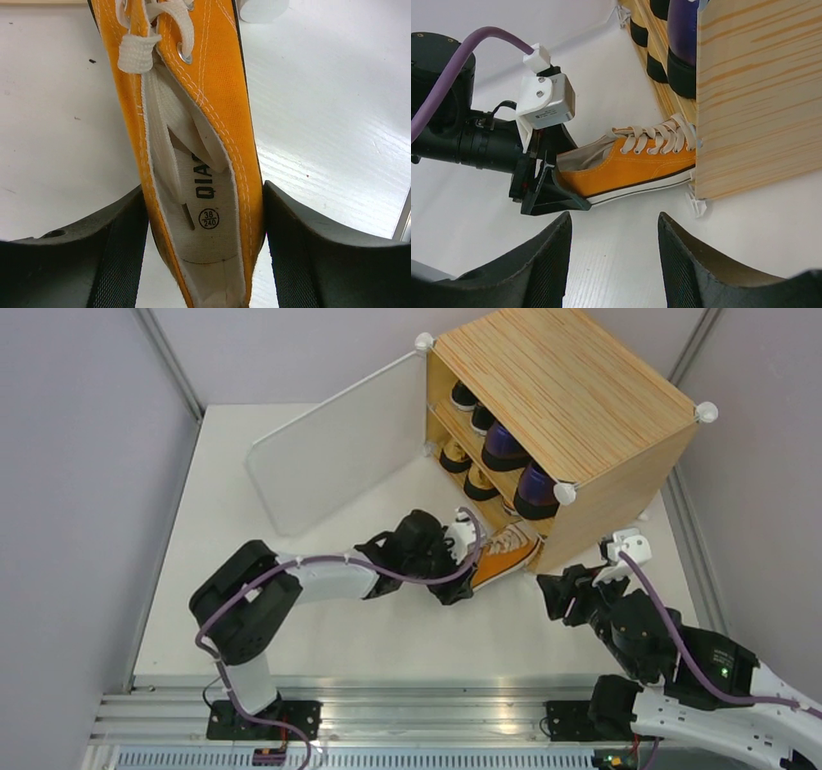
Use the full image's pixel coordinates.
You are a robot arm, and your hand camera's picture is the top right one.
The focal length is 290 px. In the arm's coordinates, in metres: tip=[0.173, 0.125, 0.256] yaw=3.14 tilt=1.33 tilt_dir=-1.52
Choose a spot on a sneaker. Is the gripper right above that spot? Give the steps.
Sneaker: at (632, 165)
Going straight down, the gripper lands at: (659, 278)
Error right in the image ~ -0.016 m
Error up in the image ~ 0.123 m
Image right, in the arm's axes = (cos(yaw), sin(yaw)) = (cos(3.14), sin(3.14)) = (-1.000, 0.002)
Image up, in the arm's axes = (-sin(yaw), cos(yaw)) = (-0.002, -1.000)
Move = error right * image right + error up * image up = -0.016 * (-1.000, 0.002) + 0.123 * (-0.002, -1.000) = (0.016, -0.123) m
Target = tip + move = (0.173, 0.125) + (0.016, -0.123) = (0.189, 0.002) m
Distance to move = sqrt(0.016**2 + (-0.123)**2) = 0.124 m
Lined up (within 0.02 m)? 0.124 >= 0.02, so no
